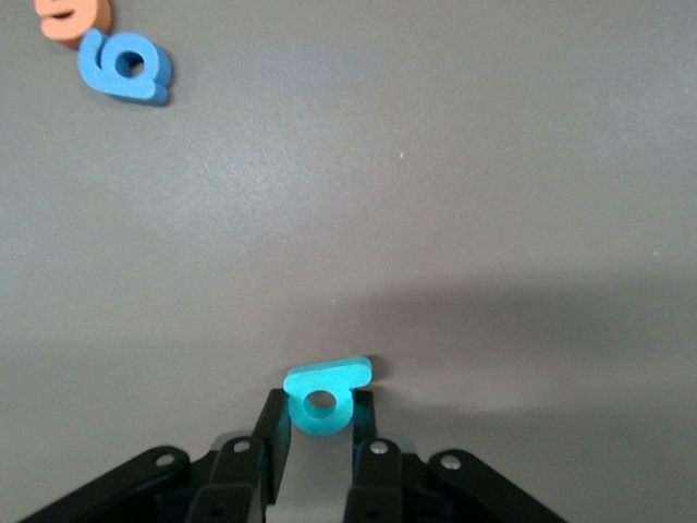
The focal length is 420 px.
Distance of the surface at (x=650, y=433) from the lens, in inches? 6 inches
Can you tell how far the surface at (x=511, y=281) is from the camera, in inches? 6 inches
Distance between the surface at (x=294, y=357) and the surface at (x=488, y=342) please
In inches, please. 3 inches
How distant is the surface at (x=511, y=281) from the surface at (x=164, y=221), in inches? 5 inches
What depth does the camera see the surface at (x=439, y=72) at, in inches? 6 inches
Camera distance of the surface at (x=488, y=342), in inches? 6 inches
